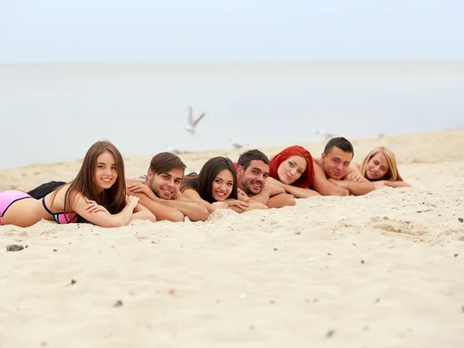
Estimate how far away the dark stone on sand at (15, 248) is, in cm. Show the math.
Opposite edges: (6, 247), (24, 247)
Real size ≈ 12.7 cm
Size in the image = 24 - 6 = 18 px
Focal length ≈ 660 px
Depth = focal length * real size / size in the image = 660 * 12.7 / 18 = 465.7 cm
